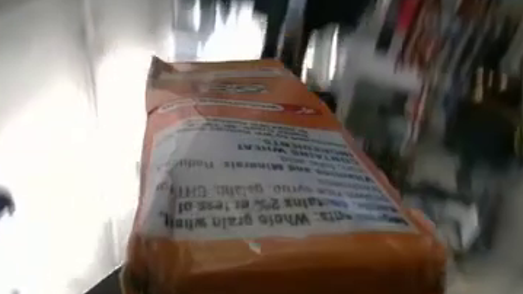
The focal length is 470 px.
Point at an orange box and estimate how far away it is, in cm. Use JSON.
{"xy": [270, 192], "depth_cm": 6.7}
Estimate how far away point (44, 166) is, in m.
2.790
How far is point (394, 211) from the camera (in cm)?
6.4
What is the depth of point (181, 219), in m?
0.063
